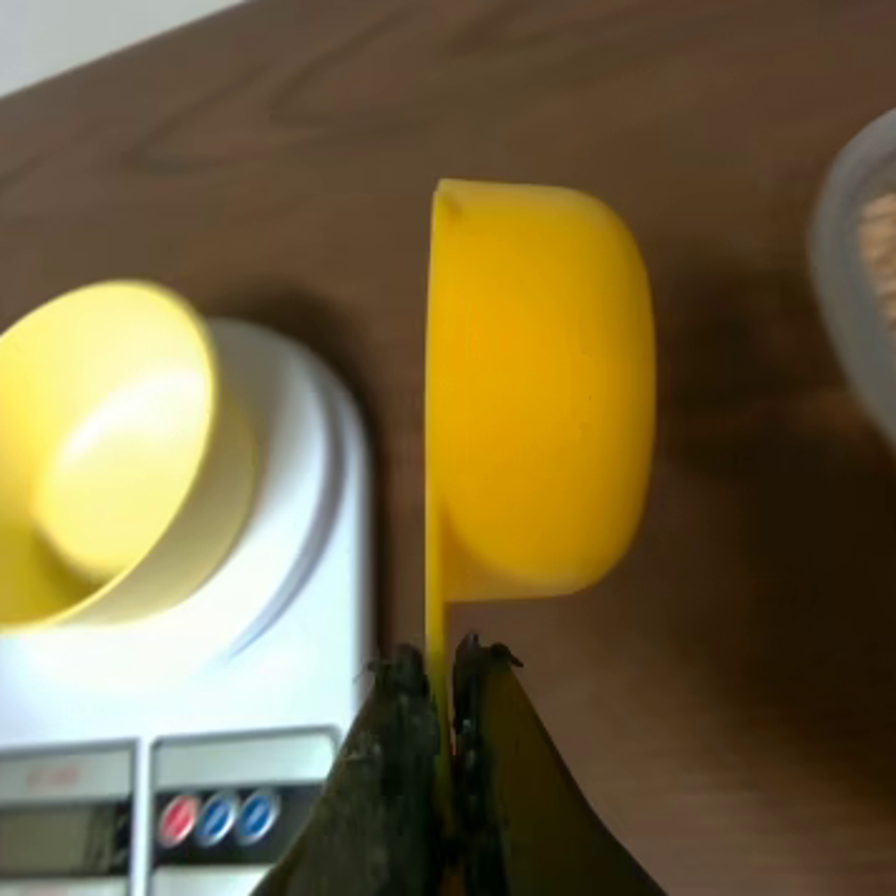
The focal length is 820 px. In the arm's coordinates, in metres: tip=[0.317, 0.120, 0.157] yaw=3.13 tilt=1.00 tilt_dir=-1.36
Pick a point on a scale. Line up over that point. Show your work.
Scale: pixel (164, 721)
Going straight down, the gripper lands at: (612, 846)
Gap right in the image: about -0.138 m
Gap up in the image: about 0.038 m
Image right, in the arm's axes = (cos(yaw), sin(yaw)) = (cos(3.13), sin(3.13)) = (-1.000, 0.012)
Image up, in the arm's axes = (-sin(yaw), cos(yaw)) = (-0.012, -1.000)
Move = gap right * image right + gap up * image up = -0.138 * (-1.000, 0.012) + 0.038 * (-0.012, -1.000) = (0.138, -0.040) m
New position = tip + move = (0.317, 0.120) + (0.138, -0.040) = (0.455, 0.080) m
Length of the move = sqrt(0.138^2 + (-0.040)^2) = 0.144 m
Lined up already (within 0.02 m)? 0.144 >= 0.02, so no
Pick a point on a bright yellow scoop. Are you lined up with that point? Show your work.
Bright yellow scoop: pixel (539, 328)
Going straight down, the gripper lands at: (612, 846)
Gap right in the image: about 0.021 m, after correcting for the viewing angle (in raw pixels, the point is left of the landing spot)
Gap up in the image: about 0.042 m
Image right, in the arm's axes = (cos(yaw), sin(yaw)) = (cos(3.13), sin(3.13)) = (-1.000, 0.012)
Image up, in the arm's axes = (-sin(yaw), cos(yaw)) = (-0.012, -1.000)
Move = gap right * image right + gap up * image up = 0.021 * (-1.000, 0.012) + 0.042 * (-0.012, -1.000) = (-0.022, -0.042) m
New position = tip + move = (0.317, 0.120) + (-0.022, -0.042) = (0.295, 0.078) m
Length of the move = sqrt((-0.022)^2 + (-0.042)^2) = 0.047 m
Lined up (within 0.02 m)? 0.047 >= 0.02, so no
